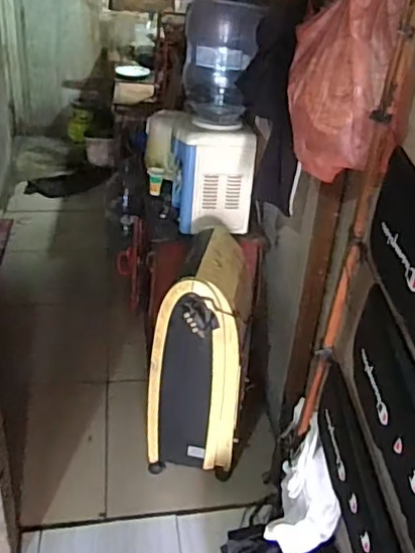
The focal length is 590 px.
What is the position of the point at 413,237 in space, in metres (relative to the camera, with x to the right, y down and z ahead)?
(0.317, -0.062, 0.873)

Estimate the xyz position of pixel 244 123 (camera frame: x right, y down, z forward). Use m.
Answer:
(0.125, -0.509, 1.875)

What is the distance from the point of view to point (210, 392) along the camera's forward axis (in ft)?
5.677

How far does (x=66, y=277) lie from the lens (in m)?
2.881

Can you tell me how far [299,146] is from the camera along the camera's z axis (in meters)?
1.287

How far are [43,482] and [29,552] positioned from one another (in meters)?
0.246

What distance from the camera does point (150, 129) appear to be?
2.288m

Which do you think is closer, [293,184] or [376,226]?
[376,226]

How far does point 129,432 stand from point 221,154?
3.262 feet

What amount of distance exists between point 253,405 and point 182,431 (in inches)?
15.68

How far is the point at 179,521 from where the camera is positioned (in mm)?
1823

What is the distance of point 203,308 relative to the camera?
158.7 cm

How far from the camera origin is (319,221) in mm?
1509

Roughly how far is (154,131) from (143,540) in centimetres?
141.5

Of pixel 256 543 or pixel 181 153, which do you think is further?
pixel 181 153

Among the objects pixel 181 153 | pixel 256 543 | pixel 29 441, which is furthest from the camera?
pixel 29 441

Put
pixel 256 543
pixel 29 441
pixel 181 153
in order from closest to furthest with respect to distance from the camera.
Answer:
pixel 256 543 → pixel 181 153 → pixel 29 441

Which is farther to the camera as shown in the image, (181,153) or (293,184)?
(181,153)

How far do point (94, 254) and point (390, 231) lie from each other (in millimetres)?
2172

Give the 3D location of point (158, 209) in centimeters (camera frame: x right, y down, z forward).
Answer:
(-17.7, -26.2, 220.9)

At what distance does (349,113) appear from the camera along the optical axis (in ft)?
3.655

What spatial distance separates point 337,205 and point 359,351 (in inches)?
17.38

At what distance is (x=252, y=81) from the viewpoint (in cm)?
152.3
